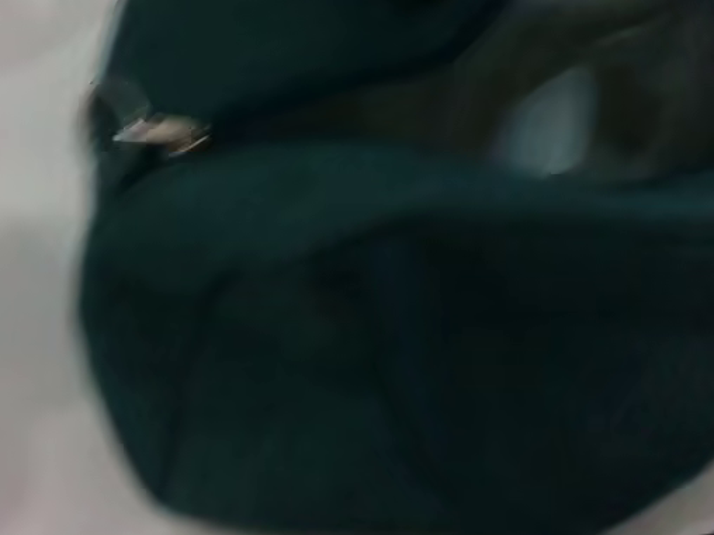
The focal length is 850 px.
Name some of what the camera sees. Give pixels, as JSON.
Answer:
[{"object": "lunch box", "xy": [551, 136]}]

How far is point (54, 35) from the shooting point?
18.53 inches

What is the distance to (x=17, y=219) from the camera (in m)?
0.40

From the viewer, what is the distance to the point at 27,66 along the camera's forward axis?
0.46m

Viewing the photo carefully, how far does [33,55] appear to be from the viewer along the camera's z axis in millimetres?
462

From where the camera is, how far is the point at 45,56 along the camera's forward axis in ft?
1.51
